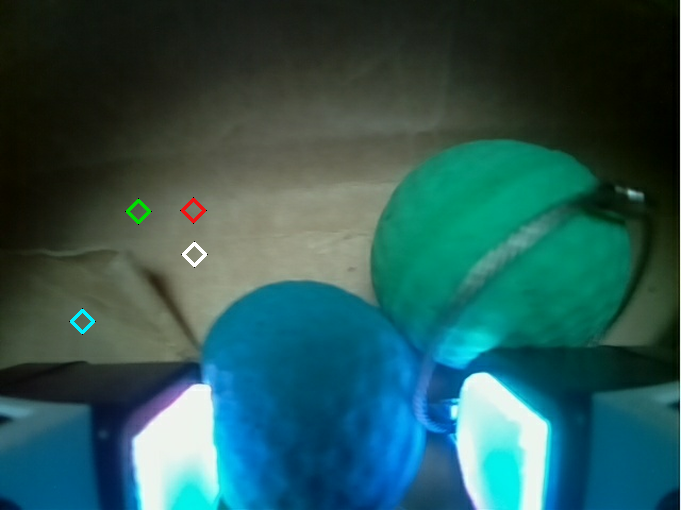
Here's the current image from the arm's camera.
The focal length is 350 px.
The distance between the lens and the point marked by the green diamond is 0.086 meters.
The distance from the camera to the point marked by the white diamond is 0.085 meters.
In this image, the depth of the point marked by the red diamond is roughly 0.085 meters.
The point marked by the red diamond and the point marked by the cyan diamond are 0.040 meters apart.
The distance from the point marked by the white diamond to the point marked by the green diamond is 0.018 meters.
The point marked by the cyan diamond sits 0.086 meters from the camera.
